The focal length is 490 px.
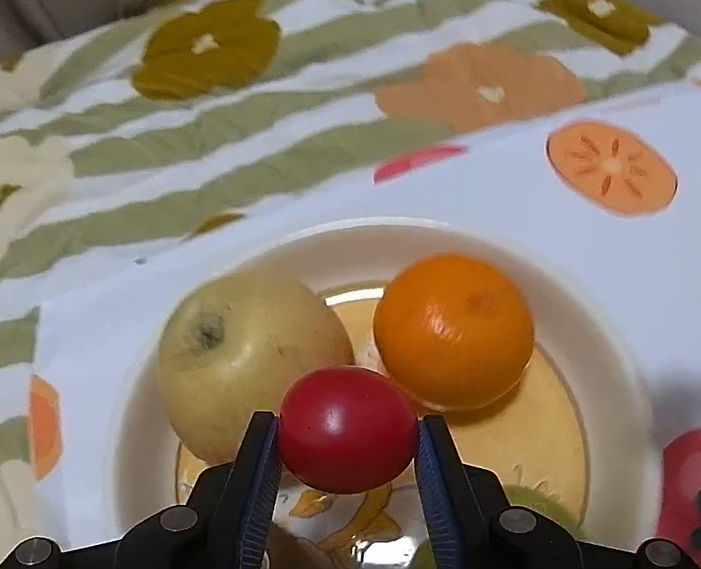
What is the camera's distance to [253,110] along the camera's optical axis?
628 mm

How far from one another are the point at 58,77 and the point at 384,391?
990mm

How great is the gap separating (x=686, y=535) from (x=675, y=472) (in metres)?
0.03

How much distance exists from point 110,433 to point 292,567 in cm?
8.5

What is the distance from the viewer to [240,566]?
68mm

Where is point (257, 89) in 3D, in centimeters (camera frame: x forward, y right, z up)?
(66.1, -13.2, 28.0)

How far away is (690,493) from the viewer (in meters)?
0.15

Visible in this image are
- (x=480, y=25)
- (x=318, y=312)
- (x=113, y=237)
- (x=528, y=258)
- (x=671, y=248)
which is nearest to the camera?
(x=318, y=312)

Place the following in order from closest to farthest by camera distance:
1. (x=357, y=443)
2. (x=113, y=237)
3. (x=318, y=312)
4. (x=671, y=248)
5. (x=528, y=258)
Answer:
(x=357, y=443)
(x=318, y=312)
(x=528, y=258)
(x=671, y=248)
(x=113, y=237)

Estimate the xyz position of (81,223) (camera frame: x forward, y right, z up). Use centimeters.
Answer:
(55.3, -33.7, 8.0)

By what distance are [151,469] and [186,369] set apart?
5.9 centimetres

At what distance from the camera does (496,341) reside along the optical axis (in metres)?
0.16

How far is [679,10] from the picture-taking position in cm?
78.2

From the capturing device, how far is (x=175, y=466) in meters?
0.18

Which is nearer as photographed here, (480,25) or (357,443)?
(357,443)

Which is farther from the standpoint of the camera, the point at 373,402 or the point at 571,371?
the point at 571,371

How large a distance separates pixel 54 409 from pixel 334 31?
640mm

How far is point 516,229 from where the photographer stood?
0.24 m

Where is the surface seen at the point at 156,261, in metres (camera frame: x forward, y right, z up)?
(0.271, -0.112, 0.014)

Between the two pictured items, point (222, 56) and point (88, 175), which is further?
point (222, 56)

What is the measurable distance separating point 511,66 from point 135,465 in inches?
25.75

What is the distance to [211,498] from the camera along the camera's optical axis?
82mm

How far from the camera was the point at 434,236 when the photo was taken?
203 millimetres
